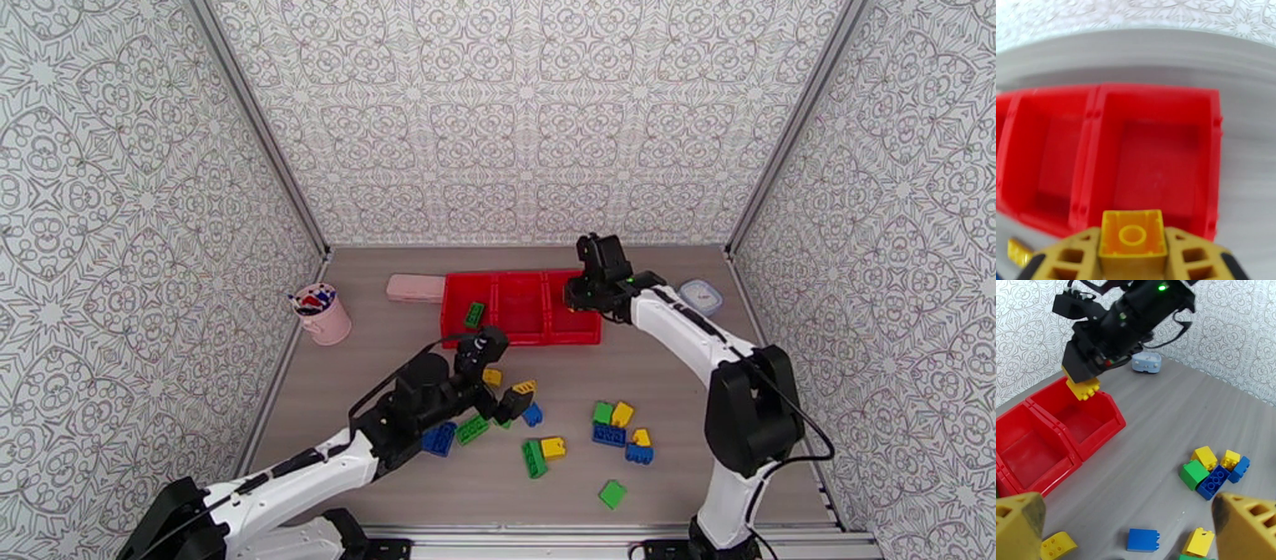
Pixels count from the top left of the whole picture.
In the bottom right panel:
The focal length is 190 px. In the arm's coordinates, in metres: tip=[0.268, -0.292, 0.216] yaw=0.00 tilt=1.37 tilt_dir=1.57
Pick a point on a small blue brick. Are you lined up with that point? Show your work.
Small blue brick: pixel (1142, 540)
Going straight down, the gripper lands at: (1123, 557)
Offset right in the image ≈ 0.026 m
Offset up in the image ≈ 0.023 m
Image right, in the arm's axes = (cos(yaw), sin(yaw)) = (cos(0.00), sin(0.00)) = (1.000, 0.000)
Image up, in the arm's axes = (-sin(yaw), cos(yaw)) = (0.000, 1.000)
Move = offset right * image right + offset up * image up = 0.026 * (1.000, 0.000) + 0.023 * (0.000, 1.000) = (0.026, 0.023) m
New position = tip + move = (0.268, -0.292) + (0.026, 0.023) = (0.294, -0.269) m
Length of the move = sqrt(0.026^2 + 0.023^2) = 0.035 m
Lined up (within 0.02 m)? 0.035 >= 0.02, so no
